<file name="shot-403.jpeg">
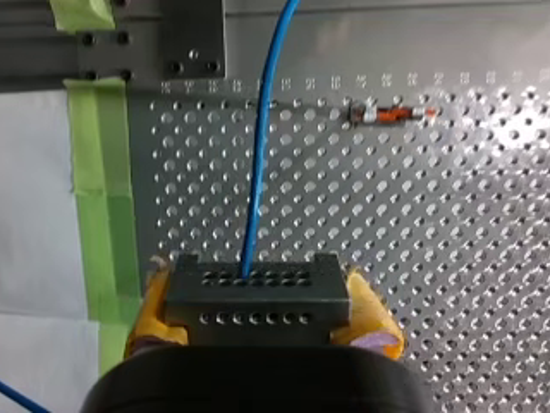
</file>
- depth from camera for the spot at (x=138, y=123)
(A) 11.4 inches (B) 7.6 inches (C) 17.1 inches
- (C) 17.1 inches
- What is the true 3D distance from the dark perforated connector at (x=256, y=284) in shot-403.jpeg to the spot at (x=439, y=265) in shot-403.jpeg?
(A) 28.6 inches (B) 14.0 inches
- (B) 14.0 inches
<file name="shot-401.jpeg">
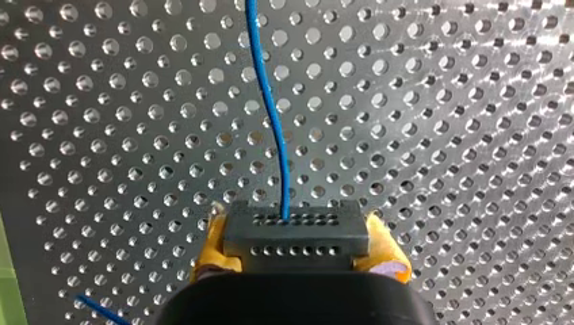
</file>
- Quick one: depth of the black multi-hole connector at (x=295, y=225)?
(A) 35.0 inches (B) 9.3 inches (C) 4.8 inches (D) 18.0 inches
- (C) 4.8 inches
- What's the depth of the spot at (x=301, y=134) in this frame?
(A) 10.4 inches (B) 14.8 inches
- (A) 10.4 inches
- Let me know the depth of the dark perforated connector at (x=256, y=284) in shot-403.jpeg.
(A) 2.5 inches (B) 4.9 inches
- (B) 4.9 inches
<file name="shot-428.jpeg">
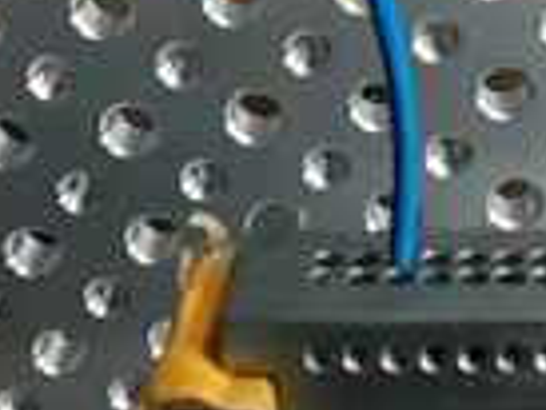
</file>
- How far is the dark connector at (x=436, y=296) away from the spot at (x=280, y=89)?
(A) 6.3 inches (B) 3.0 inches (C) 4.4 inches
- (B) 3.0 inches
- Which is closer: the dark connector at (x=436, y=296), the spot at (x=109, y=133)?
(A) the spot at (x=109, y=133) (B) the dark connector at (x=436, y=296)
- (B) the dark connector at (x=436, y=296)
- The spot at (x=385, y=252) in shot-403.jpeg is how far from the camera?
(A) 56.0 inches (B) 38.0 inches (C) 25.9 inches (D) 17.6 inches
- (D) 17.6 inches
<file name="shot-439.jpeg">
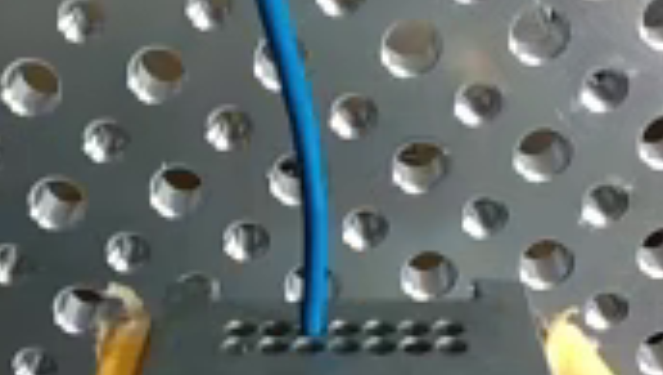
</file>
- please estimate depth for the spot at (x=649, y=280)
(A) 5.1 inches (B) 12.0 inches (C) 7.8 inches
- (C) 7.8 inches
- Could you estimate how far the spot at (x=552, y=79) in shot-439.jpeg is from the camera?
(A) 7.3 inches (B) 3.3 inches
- (A) 7.3 inches
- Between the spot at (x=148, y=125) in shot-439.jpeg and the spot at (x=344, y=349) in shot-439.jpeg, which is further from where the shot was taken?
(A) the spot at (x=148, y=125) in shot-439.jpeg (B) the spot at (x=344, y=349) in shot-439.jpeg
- (A) the spot at (x=148, y=125) in shot-439.jpeg
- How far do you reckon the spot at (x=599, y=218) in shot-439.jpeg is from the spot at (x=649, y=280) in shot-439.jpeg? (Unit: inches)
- 0.6 inches.
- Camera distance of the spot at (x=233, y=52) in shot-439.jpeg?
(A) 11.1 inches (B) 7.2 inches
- (B) 7.2 inches
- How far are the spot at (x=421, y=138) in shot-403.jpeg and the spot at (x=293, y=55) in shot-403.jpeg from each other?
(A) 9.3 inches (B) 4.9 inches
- (B) 4.9 inches
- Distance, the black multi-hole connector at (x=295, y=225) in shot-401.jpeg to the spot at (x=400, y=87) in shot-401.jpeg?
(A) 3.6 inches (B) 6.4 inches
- (B) 6.4 inches
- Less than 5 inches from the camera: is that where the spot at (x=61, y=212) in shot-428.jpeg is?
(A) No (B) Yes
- (A) No
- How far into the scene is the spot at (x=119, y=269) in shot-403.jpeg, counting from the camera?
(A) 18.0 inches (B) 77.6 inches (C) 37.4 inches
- (A) 18.0 inches
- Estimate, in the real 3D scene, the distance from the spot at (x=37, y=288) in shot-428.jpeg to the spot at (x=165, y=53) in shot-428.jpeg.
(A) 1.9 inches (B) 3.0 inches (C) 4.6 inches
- (A) 1.9 inches
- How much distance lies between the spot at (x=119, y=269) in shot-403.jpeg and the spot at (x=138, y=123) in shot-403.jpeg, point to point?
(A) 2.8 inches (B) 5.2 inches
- (B) 5.2 inches
